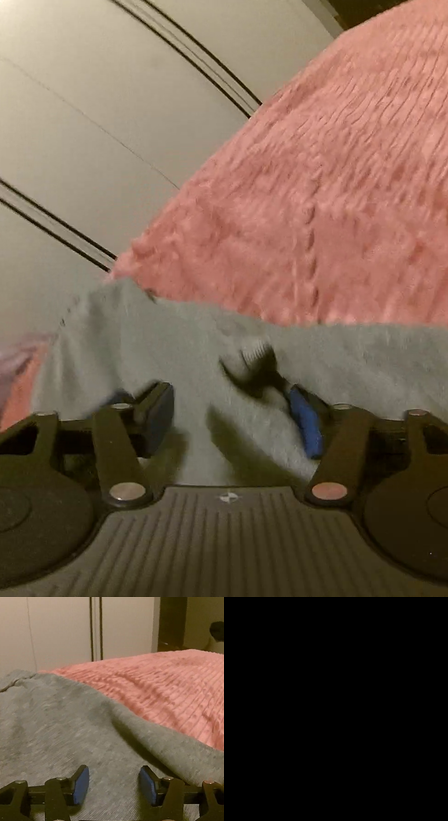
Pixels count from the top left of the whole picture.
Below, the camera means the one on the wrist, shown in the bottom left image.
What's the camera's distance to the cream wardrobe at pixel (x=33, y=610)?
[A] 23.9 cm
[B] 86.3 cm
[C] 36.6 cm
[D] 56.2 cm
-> [B]
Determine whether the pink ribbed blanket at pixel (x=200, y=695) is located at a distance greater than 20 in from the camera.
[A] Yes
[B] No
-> [B]
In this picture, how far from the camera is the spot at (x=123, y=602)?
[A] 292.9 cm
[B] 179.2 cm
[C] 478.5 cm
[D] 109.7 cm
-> [D]
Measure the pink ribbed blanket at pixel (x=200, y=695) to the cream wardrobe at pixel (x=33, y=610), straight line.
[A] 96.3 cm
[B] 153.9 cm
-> [A]
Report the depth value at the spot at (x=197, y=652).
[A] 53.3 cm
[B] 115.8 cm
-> [A]
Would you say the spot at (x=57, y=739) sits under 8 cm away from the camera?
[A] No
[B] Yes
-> [A]
